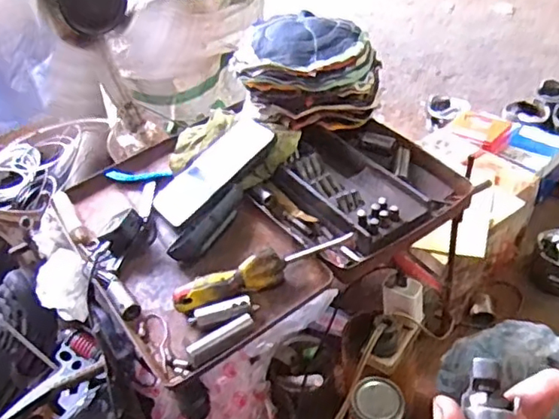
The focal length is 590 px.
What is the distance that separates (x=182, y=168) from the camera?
77.3 centimetres

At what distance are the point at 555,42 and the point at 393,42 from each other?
17.82 inches

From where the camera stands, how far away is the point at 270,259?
0.621 metres

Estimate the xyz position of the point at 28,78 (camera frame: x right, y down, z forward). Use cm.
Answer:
(-63.1, -33.0, 146.0)

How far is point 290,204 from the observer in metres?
0.717

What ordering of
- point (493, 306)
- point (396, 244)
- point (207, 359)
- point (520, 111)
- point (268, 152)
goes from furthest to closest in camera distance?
point (520, 111) > point (493, 306) > point (268, 152) > point (396, 244) > point (207, 359)

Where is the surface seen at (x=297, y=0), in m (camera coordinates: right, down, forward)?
(0.060, -0.704, 1.960)

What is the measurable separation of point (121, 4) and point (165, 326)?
387 mm

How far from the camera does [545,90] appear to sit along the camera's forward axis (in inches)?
54.43

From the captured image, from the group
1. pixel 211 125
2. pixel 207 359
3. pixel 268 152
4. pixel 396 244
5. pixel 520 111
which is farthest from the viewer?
pixel 520 111

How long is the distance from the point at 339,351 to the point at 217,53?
54.1 centimetres

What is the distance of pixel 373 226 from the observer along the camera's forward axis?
0.637 m

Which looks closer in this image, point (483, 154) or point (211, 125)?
point (211, 125)

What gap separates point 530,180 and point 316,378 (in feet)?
1.656

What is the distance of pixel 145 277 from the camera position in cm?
67.3

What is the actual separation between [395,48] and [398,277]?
1144 millimetres

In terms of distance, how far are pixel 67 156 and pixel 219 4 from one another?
1.161 ft

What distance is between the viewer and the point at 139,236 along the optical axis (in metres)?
0.700

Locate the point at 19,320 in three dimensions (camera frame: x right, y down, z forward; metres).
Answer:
(-0.375, 0.159, 0.852)

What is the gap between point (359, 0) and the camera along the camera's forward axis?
6.530 feet

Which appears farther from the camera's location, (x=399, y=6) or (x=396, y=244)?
(x=399, y=6)

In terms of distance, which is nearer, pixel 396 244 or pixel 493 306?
pixel 396 244

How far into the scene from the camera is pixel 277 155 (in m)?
0.735
